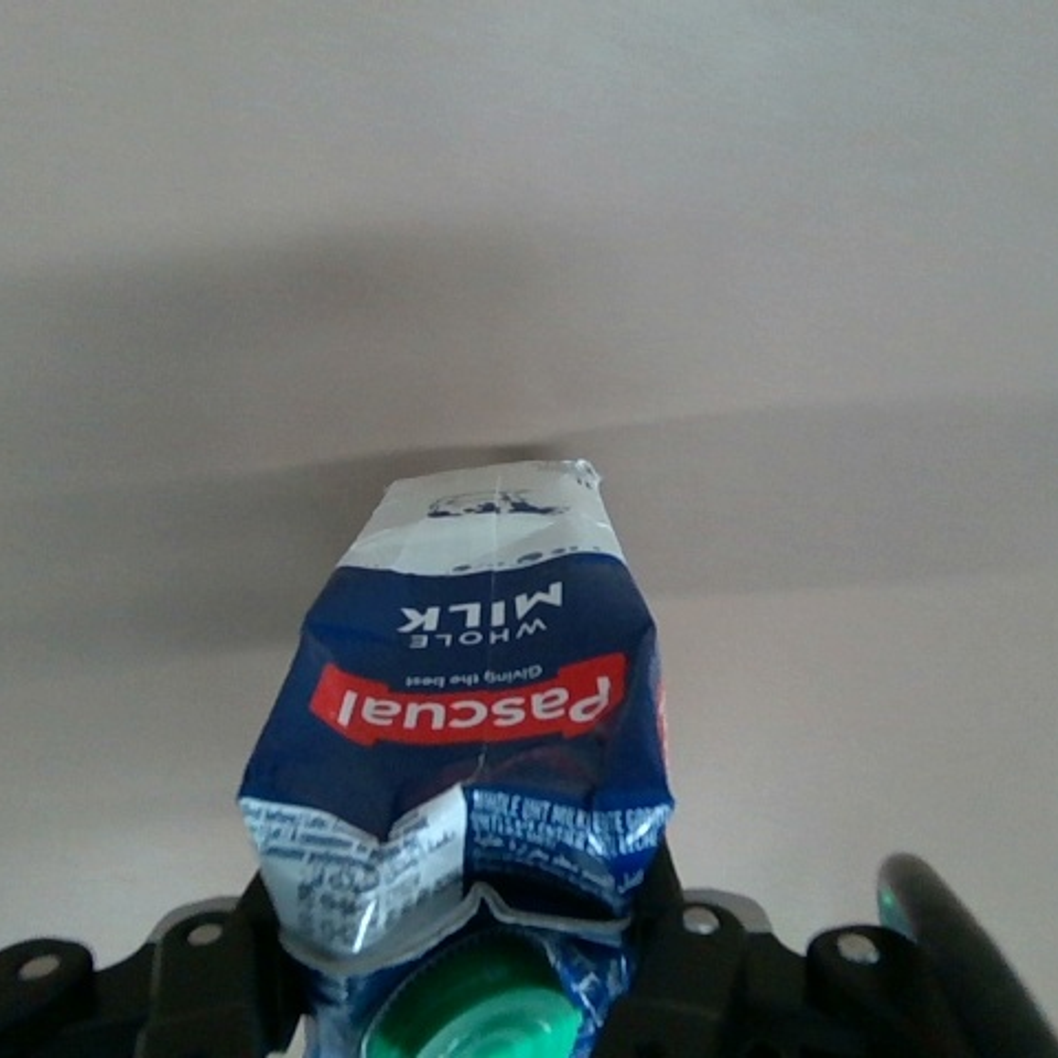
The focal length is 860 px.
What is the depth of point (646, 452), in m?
0.34
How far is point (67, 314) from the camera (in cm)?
31.5
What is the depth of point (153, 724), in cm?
40.1
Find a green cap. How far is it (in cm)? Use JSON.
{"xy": [488, 1001], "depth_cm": 11.3}
